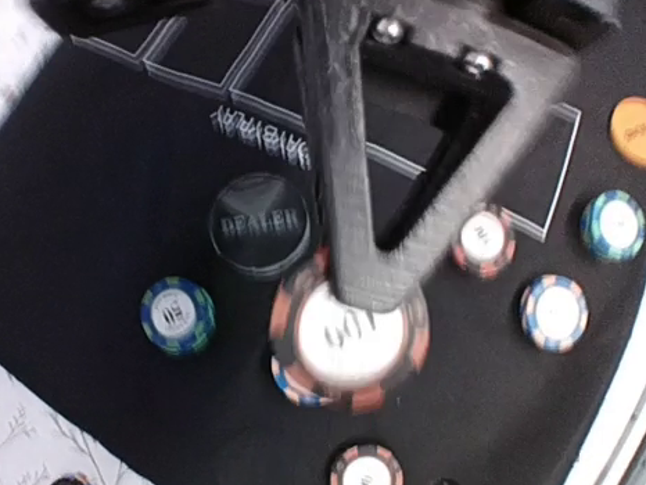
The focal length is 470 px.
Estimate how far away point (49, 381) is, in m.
0.29
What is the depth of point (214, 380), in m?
0.27
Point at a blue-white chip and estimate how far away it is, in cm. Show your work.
Position in the image: (176, 306)
Edge pixels: (177, 277), (177, 355)
Apparent span = 355 - 277 = 78 px
Physical span ≈ 4.4 cm
Distance from the camera = focal length * physical span / apparent span = 470 * 4.4 / 78 = 26.5 cm
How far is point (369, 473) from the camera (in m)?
0.23
